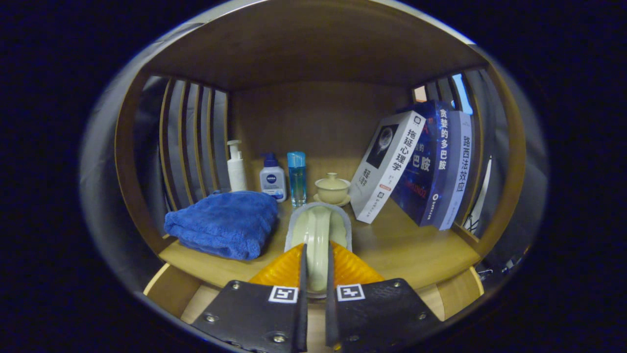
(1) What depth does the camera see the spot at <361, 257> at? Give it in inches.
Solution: About 8.1in.
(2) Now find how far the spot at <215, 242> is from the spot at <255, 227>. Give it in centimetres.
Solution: Approximately 6.7cm.
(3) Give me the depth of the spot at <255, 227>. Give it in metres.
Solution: 0.210m, roughly.
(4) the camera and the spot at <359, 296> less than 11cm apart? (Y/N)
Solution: Y.
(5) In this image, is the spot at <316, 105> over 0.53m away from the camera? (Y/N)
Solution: N.
